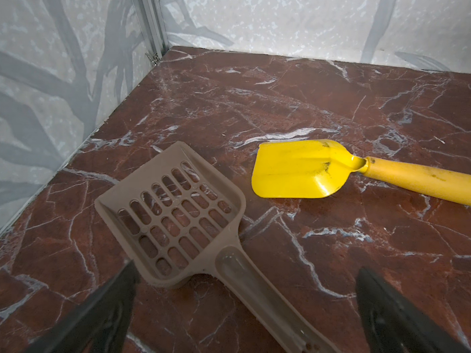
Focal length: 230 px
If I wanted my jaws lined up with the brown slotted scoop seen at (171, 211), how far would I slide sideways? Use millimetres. left by 63 millimetres
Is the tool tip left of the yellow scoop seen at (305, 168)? yes
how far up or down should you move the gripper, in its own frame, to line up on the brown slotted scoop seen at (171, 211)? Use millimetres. down by 46 millimetres
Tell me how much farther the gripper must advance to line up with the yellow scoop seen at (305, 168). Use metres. 0.113 metres
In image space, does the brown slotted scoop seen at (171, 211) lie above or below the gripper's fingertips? above
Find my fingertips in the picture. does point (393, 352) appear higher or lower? lower
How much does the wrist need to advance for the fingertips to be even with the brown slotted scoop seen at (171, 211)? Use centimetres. 9.5 centimetres
